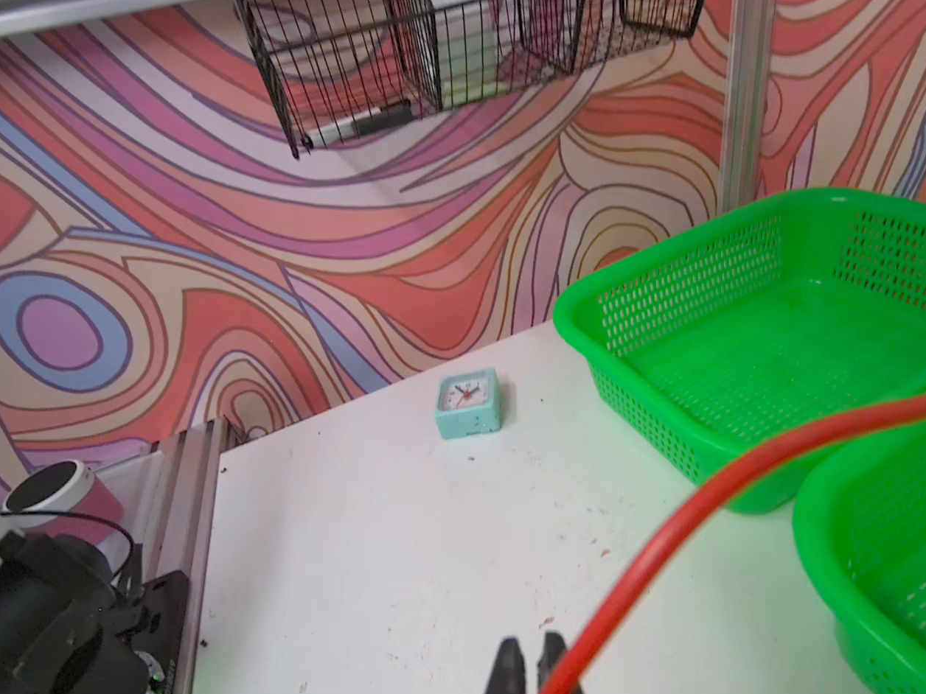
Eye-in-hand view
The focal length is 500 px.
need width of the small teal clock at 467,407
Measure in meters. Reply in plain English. To fit around the small teal clock at 467,407, the fingers should spread 0.063 m.
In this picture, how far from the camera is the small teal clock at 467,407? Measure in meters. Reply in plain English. The distance from the camera to the small teal clock at 467,407 is 0.472 m.
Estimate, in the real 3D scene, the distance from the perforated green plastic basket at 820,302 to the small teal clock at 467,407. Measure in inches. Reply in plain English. The 3D distance between the perforated green plastic basket at 820,302 and the small teal clock at 467,407 comes to 15.7 in.
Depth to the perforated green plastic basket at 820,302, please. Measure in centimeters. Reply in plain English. The perforated green plastic basket at 820,302 lies at roughly 54.2 cm from the camera.
